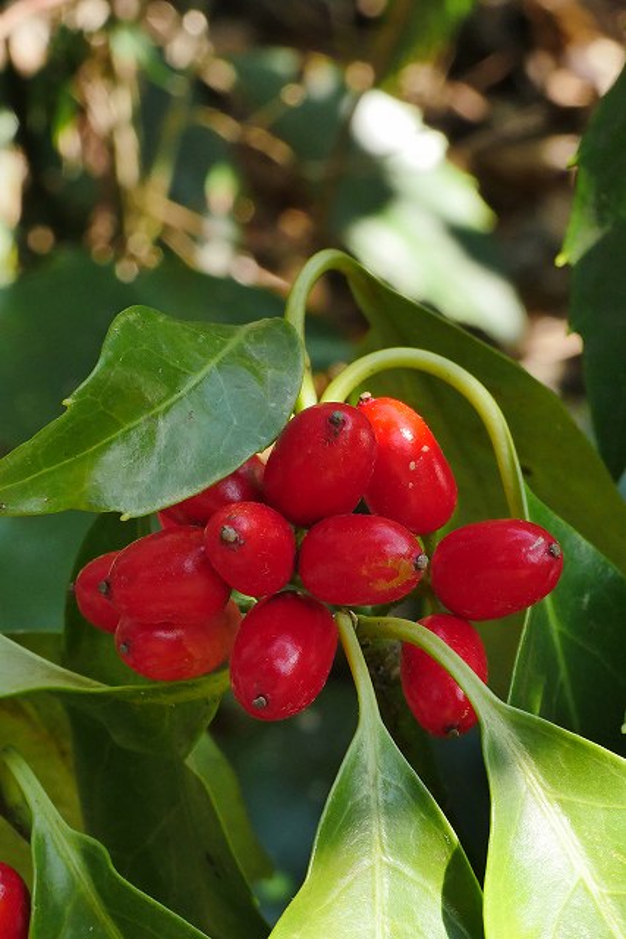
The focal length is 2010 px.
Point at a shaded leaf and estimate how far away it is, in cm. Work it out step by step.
Pixel: (163, 832)
Edges: (72, 715), (251, 938)
Span in the image = sqrt((251 - 72)^2 + (938 - 715)^2) = 286 px
Actual span: about 3.6 cm
Distance from the camera = focal length * actual span / span in the image = 2010 * 3.6 / 286 = 25.3 cm
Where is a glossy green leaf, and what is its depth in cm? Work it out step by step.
Pixel: (229, 807)
Edges: (200, 738), (261, 878)
Span in the image = sqrt((261 - 200)^2 + (878 - 738)^2) = 153 px
Actual span: about 2.3 cm
Distance from the camera = focal length * actual span / span in the image = 2010 * 2.3 / 153 = 30.2 cm
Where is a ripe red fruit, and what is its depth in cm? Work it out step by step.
Pixel: (408, 468)
Edges: (381, 398), (430, 531)
Span in the image = sqrt((430 - 381)^2 + (531 - 398)^2) = 142 px
Actual span: about 1.7 cm
Distance from the camera = focal length * actual span / span in the image = 2010 * 1.7 / 142 = 24.1 cm
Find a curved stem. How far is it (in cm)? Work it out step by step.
Pixel: (464, 389)
Edges: (370, 354), (525, 490)
Span in the image = sqrt((525 - 370)^2 + (490 - 354)^2) = 206 px
Actual span: about 2.5 cm
Distance from the camera = focal length * actual span / span in the image = 2010 * 2.5 / 206 = 24.4 cm
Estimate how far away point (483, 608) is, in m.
0.230
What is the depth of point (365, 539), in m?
0.220
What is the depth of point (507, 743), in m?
0.228
